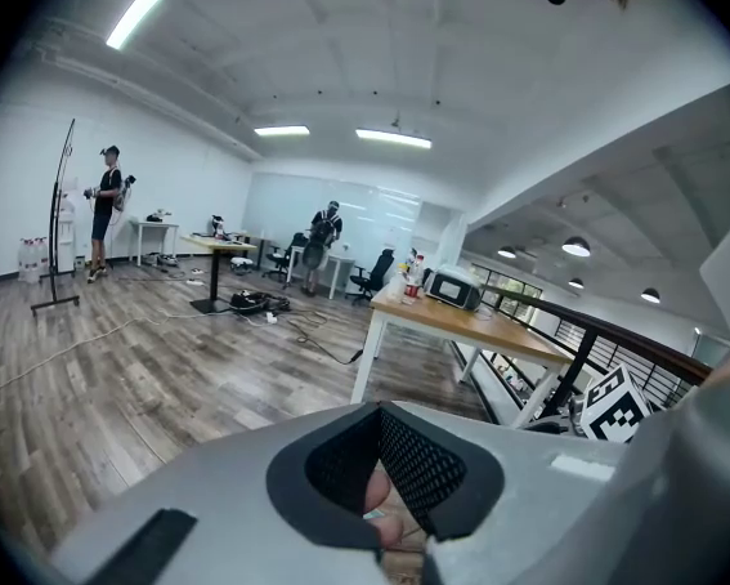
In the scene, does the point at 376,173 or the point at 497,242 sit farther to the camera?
the point at 497,242

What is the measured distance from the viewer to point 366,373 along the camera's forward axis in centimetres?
85.8

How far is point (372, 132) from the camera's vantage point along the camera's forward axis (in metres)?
2.625

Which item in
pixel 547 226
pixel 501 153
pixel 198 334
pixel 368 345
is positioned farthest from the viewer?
pixel 547 226

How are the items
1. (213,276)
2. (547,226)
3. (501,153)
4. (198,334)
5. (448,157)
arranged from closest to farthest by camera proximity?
(198,334)
(213,276)
(501,153)
(448,157)
(547,226)

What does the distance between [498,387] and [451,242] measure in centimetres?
323.7

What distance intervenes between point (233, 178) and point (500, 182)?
18.986 ft

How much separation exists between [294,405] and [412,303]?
0.913 m

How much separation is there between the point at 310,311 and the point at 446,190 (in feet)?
11.595

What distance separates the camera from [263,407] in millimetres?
948

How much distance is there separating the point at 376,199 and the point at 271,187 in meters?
2.745

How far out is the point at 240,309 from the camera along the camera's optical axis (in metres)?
1.912

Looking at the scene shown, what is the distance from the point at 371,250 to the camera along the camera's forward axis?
13.575 feet

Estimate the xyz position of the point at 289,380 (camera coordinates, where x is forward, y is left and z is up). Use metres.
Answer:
(1.236, 0.532, -0.602)

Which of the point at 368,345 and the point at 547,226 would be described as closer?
the point at 368,345

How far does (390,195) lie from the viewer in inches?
155.11

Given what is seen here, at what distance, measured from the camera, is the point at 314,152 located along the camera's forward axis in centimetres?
411.1

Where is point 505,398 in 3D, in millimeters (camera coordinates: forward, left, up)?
(1354, -1249, -949)

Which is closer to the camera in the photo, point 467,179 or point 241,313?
point 241,313

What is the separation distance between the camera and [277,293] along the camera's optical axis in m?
3.036

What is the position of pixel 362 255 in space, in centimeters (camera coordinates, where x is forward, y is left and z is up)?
(417.6, 6.0, 79.2)

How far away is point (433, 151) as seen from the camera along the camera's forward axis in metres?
3.483

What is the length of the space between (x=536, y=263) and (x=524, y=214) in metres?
1.858
